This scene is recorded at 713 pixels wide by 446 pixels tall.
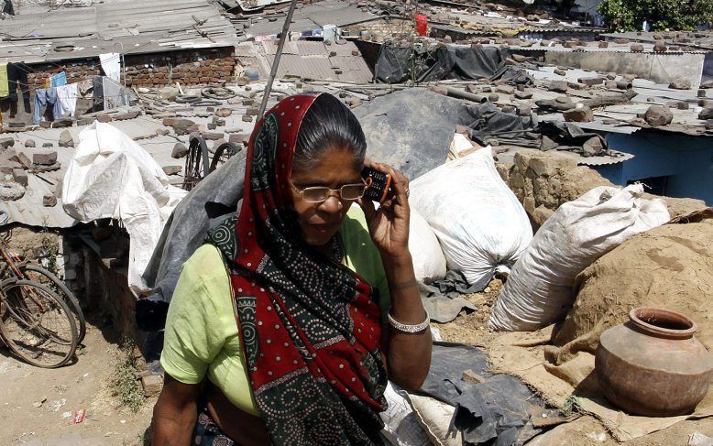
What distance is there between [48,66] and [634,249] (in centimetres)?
1335

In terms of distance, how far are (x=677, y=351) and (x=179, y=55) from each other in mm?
13515

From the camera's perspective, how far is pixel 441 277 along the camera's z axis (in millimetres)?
4418

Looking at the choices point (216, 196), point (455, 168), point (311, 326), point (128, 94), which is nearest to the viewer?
point (311, 326)

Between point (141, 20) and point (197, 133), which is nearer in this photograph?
point (197, 133)

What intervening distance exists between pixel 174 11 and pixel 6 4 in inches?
182

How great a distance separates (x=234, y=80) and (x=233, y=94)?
293 cm

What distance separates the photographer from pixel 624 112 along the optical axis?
8117 mm

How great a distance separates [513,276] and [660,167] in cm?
438

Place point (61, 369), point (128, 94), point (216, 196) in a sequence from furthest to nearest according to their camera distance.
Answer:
point (128, 94) → point (61, 369) → point (216, 196)

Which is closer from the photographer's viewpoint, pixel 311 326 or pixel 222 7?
pixel 311 326

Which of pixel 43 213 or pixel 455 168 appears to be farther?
pixel 43 213

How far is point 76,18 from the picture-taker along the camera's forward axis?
18.2 m

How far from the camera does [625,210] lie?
11.5ft

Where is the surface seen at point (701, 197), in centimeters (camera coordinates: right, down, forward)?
(379, -28, 759)

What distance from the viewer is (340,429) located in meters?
1.53

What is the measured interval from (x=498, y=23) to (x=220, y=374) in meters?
20.1

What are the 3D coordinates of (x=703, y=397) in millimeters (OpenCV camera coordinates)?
(1396, 705, 2779)

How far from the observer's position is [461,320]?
13.9ft

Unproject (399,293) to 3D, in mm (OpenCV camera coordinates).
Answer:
(94, 155, 1518)

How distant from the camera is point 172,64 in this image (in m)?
14.6

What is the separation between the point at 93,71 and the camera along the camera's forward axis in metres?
14.0

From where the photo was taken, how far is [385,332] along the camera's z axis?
5.22 ft
